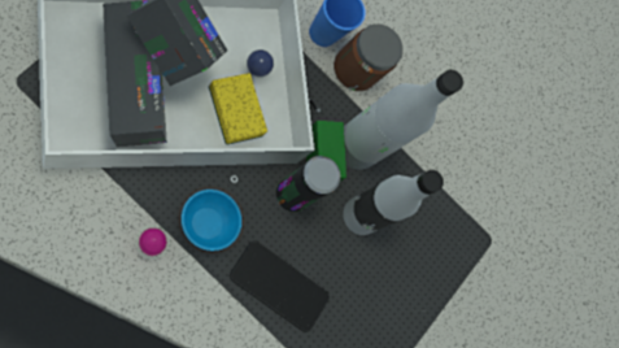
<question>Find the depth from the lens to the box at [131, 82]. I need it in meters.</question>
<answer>1.14</answer>
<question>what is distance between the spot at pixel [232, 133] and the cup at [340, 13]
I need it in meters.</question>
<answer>0.28</answer>
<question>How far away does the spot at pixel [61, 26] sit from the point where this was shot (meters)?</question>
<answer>1.20</answer>
